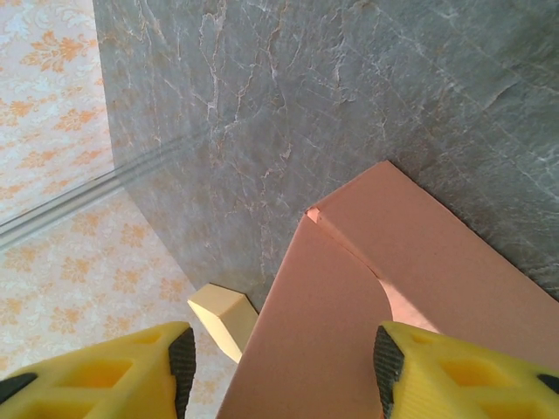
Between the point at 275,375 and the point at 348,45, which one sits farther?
the point at 348,45

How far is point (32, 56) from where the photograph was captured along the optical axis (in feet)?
1.001

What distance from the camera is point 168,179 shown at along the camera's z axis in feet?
1.284

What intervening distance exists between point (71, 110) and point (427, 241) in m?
0.449

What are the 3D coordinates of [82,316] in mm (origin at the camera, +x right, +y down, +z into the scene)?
(-386, 211, 651)

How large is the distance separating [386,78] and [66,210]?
0.716 meters

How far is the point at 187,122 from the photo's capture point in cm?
26.4

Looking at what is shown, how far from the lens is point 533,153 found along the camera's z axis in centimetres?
9.4

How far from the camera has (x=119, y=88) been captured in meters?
0.347

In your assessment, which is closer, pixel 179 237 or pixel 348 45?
pixel 348 45

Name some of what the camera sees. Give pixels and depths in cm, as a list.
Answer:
- upright orange panel (323, 340): 9.7 cm
- pale cream block (223, 319): 38.7 cm

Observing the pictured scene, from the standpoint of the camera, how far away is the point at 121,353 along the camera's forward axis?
0.071 m

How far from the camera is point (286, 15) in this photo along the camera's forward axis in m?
0.133

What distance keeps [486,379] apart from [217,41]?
0.180 metres

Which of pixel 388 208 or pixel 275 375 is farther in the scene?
pixel 388 208

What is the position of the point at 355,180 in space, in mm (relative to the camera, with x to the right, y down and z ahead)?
(27, -10, 129)

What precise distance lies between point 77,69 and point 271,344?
0.380 meters

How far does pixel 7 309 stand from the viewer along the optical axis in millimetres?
608
